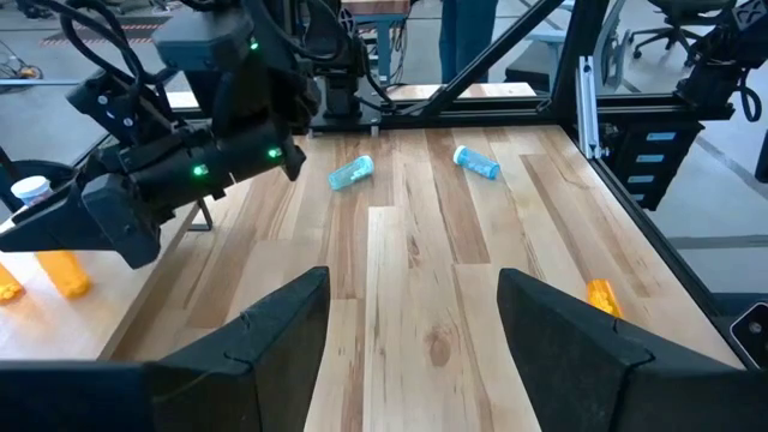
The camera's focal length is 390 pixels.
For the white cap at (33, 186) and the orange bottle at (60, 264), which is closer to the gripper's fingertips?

The orange bottle

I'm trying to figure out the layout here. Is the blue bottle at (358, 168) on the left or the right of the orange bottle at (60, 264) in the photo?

Right

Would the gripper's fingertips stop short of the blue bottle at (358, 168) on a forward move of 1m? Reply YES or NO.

NO

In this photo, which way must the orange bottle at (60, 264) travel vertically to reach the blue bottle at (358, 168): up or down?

Up

